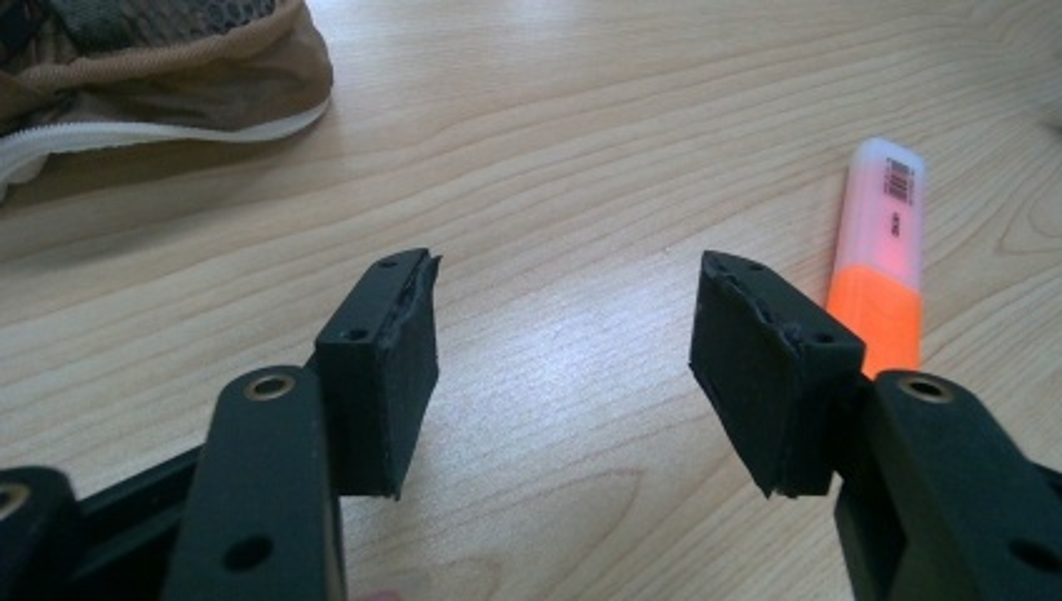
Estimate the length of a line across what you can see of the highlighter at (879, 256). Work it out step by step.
Physical size: about 2.6 cm
Opposite edges: (836, 255), (921, 258)
Size in the image = sqrt((921 - 836)^2 + (258 - 255)^2) = 85 px
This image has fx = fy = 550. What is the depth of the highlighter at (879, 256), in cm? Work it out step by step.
Distance from the camera = focal length * physical size / size in the image = 550 * 2.6 / 85 = 16.8 cm
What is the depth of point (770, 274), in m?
0.096
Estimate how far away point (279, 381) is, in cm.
7.4
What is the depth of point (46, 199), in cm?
14.2
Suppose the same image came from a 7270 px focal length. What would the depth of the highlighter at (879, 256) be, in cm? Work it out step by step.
Distance from the camera = focal length * physical size / size in the image = 7270 * 2.6 / 85 = 222.4 cm
